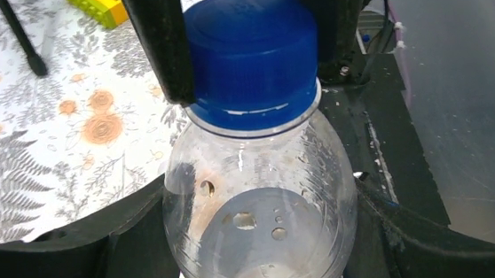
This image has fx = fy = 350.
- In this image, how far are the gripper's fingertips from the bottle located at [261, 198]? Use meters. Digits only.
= 0.064
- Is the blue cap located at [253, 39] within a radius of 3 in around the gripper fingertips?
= Nope.
